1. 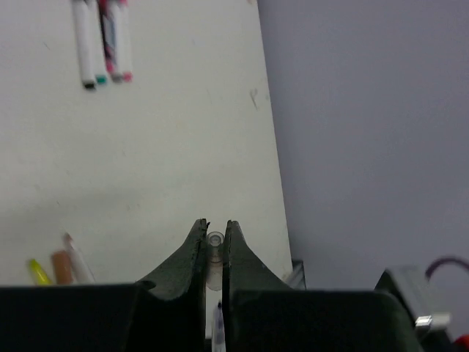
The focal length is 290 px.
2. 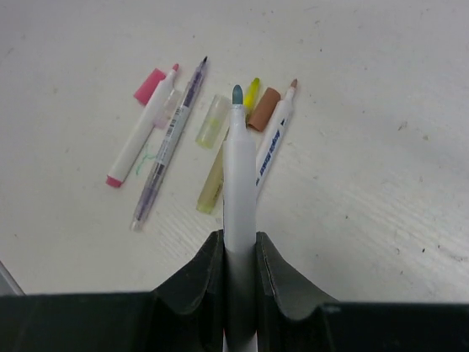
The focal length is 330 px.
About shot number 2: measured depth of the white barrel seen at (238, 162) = 12.1 cm
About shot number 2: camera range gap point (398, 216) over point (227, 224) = 7.1 cm
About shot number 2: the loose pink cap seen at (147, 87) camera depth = 27.3 cm
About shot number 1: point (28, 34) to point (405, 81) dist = 66.7 cm
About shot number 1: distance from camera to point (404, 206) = 65.0 cm
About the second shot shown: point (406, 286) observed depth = 18.3 cm
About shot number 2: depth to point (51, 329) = 3.2 cm
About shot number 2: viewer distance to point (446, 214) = 18.6 cm
